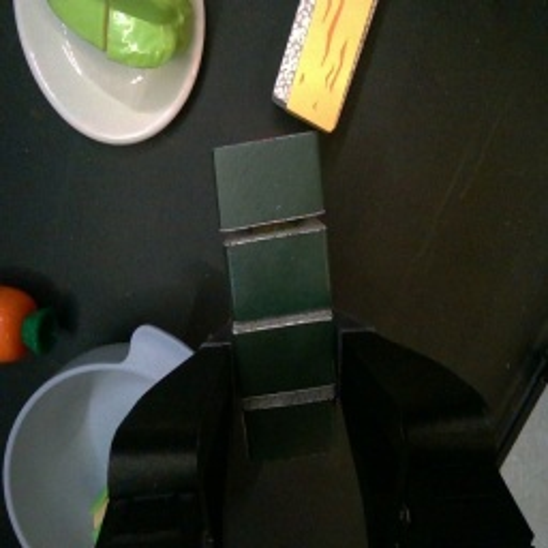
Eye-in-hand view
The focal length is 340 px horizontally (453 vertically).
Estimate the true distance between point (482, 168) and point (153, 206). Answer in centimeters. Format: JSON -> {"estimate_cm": 26}
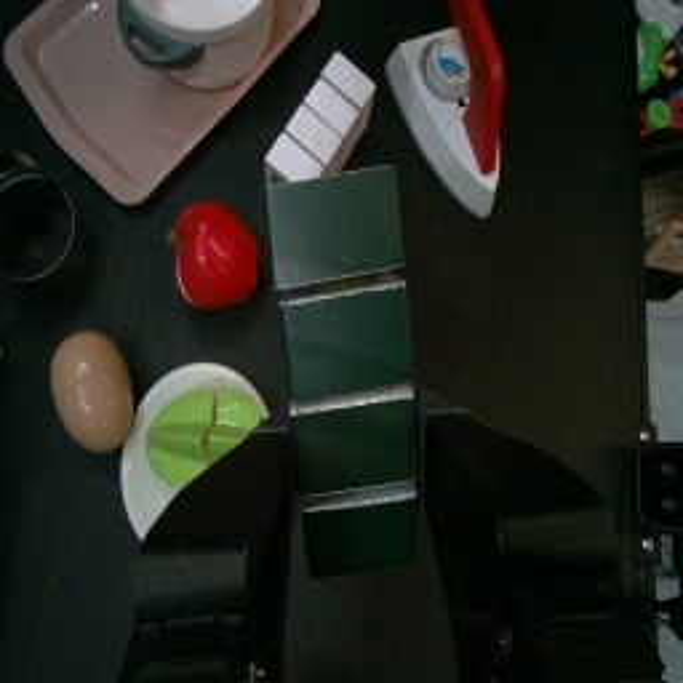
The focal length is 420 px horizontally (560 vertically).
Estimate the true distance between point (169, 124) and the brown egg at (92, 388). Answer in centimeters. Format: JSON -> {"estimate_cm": 19}
